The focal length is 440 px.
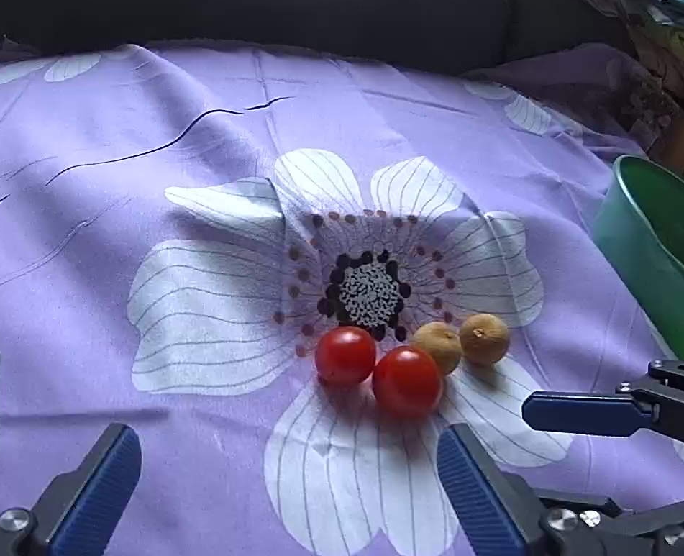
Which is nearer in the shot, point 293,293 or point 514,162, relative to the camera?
point 293,293

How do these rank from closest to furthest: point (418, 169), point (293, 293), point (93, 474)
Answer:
point (93, 474), point (293, 293), point (418, 169)

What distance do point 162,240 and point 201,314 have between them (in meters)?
0.042

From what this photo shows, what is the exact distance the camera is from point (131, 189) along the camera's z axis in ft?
0.720

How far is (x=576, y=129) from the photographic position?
486mm

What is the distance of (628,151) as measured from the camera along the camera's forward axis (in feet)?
1.584

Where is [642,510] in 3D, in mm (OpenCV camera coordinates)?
(161, 114, 166)

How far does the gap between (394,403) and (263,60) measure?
1.268 ft

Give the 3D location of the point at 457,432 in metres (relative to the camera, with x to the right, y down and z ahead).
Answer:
(0.032, 0.041, 0.111)

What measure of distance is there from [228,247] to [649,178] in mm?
367

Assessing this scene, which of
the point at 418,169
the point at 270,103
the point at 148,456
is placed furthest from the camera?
the point at 270,103

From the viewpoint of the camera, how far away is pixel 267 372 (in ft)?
0.597

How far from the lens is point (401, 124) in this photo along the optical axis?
37.8 cm

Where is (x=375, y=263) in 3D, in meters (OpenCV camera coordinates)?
(0.017, -0.007, 0.227)

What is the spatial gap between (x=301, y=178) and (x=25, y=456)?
20.4 cm

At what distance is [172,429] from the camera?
0.135 metres

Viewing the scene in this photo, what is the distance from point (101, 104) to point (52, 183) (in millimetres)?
129

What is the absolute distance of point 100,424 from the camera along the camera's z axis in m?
0.133

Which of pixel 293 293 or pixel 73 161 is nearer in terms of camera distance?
pixel 293 293

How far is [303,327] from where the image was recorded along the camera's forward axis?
20.6 centimetres

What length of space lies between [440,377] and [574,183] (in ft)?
0.914

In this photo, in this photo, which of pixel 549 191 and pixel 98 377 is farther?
pixel 549 191

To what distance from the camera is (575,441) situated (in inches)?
7.59
